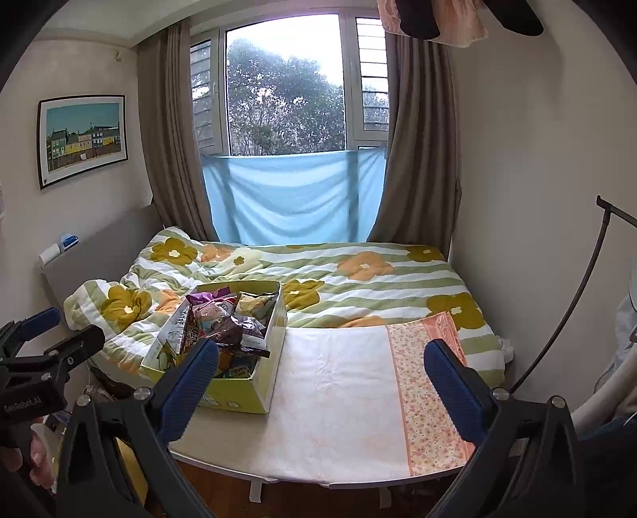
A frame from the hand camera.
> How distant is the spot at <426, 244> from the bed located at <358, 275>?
It comes to 61 centimeters.
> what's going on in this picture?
a gripper's dark jaws reach into a small bedroom where an open box of packaged snacks sits on a bed with floral, striped bedding.
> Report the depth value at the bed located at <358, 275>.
123 centimeters or so.
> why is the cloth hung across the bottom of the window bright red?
it's actually light blue, not red.
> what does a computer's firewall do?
filters network traffic to block unwanted connections
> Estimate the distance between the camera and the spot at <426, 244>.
It's about 151 centimeters away.
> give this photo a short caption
snack box on a flowery bed
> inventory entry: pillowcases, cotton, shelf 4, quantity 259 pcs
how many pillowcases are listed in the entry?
259 pcs
